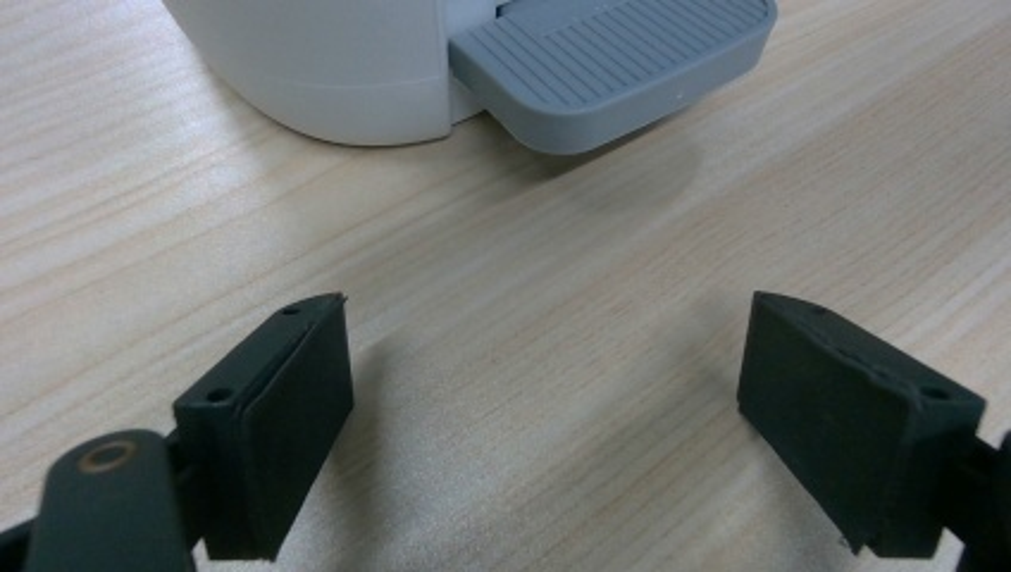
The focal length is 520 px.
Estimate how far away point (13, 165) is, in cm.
13.5
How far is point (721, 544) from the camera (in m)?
0.094
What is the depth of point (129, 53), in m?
0.157
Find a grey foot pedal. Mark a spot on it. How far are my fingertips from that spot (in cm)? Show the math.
Where the fingertips would meet: at (549, 320), depth: about 11.4 cm
Grey foot pedal: at (578, 67), depth: about 10.8 cm
Ahead = object depth - fingertip depth = 10.8 - 11.4 = -0.6 cm
Right of the fingertips: about 0.6 cm
Down from the fingertips: about -5.3 cm
Total distance = sqrt(ahead^2 + right^2 + down^2) = sqrt((-0.6)^2 + 0.6^2 + (-5.3)^2) = 5.4 cm
